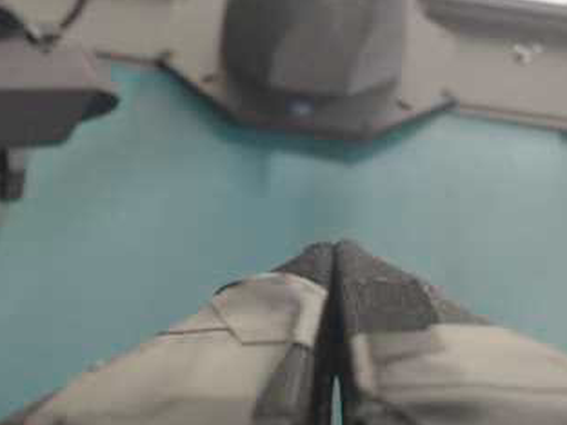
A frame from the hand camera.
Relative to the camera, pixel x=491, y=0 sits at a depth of 81.7 centimetres.
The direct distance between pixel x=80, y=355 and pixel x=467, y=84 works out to 32.8 centimetres.
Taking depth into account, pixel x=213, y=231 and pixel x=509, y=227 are 17.6 centimetres apart.
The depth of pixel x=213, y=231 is 64.2 centimetres.
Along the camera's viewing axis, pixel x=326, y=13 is 65.8 centimetres out.
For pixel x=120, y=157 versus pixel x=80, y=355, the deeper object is pixel x=120, y=157.
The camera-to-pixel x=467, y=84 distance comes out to 75.3 centimetres.
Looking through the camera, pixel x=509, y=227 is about 67.8 centimetres away.
